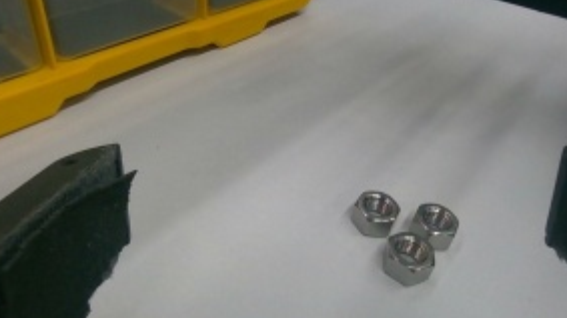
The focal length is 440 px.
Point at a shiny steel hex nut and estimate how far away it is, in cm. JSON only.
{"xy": [431, 225], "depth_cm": 21.4}
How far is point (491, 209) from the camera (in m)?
0.247
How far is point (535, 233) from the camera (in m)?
0.236
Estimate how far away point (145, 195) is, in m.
0.222
